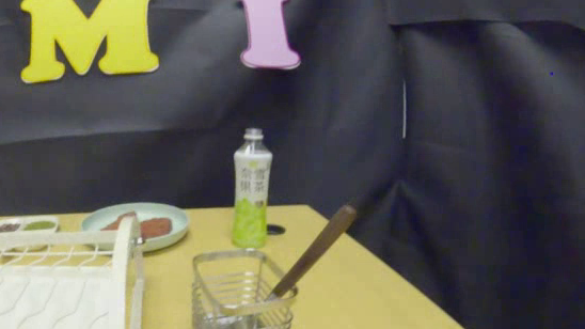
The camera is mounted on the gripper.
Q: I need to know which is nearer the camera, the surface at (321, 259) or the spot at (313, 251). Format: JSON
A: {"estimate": "spot at (313, 251)"}
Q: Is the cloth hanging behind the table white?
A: No, it's black.
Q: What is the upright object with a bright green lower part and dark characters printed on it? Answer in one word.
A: Bottle
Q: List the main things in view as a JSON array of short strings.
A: ["table", "bottle", "wire basket", "utensil with a brown handle", "plate of reddish-brown food", "small dish", "white rack", "black cloth", "yellow letter M", "pink letter I"]
